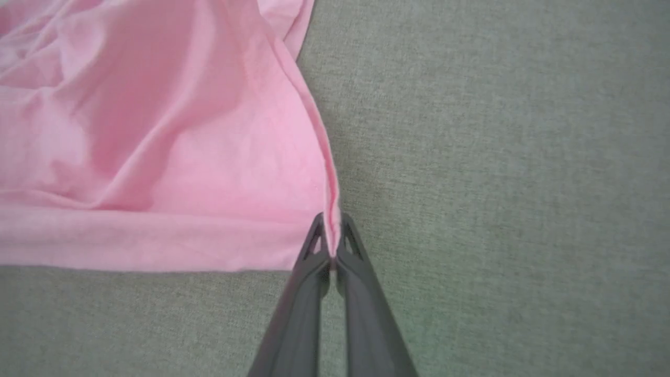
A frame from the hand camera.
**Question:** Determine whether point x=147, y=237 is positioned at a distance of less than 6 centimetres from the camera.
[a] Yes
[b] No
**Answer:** b

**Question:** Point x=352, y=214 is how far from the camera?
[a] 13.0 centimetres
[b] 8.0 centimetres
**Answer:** a

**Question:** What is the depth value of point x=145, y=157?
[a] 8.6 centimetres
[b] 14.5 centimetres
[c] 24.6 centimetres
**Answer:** b

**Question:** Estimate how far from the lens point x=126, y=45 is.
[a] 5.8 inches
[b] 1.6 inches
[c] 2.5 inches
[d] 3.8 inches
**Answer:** a

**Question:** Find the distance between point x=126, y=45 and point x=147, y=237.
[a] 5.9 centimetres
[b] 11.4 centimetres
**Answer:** b

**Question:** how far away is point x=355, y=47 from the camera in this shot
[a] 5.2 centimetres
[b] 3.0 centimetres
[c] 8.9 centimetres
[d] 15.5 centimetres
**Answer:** d

